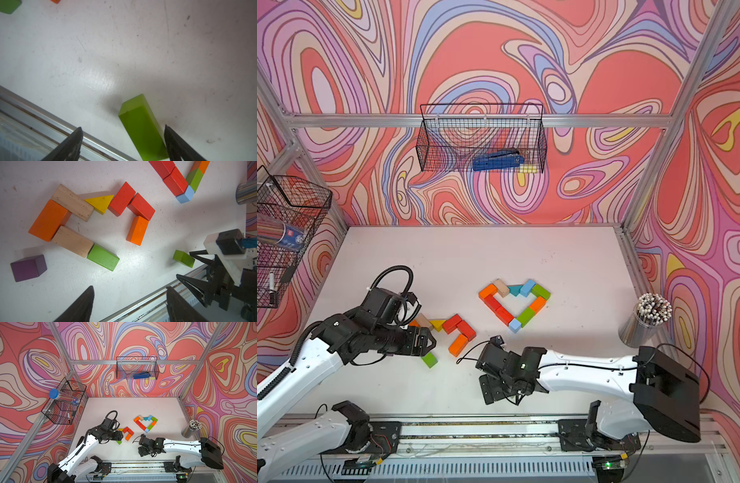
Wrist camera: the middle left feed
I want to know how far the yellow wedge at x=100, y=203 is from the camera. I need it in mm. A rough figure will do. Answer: 170 mm.
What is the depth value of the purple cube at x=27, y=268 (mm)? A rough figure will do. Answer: 141 mm.
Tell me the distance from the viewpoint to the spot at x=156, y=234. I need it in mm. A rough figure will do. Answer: 256 mm.
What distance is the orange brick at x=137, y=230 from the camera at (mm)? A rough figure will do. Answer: 205 mm.
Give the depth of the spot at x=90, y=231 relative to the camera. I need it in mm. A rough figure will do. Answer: 194 mm.
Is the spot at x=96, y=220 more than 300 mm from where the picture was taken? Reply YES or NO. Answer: NO.
